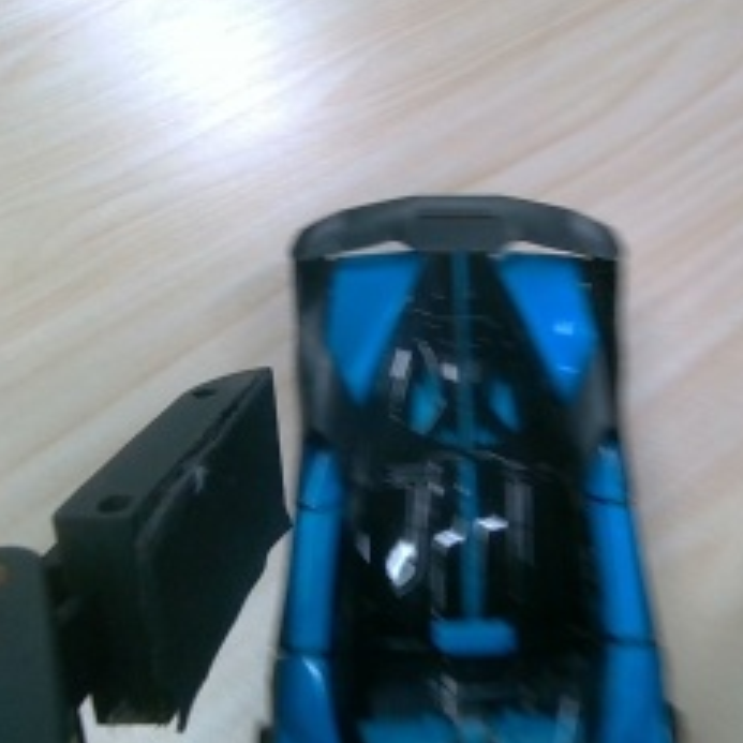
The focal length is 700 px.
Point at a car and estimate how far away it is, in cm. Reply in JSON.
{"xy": [467, 625], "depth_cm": 11.3}
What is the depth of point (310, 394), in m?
0.13
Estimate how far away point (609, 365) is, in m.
0.14
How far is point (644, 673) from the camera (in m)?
0.11
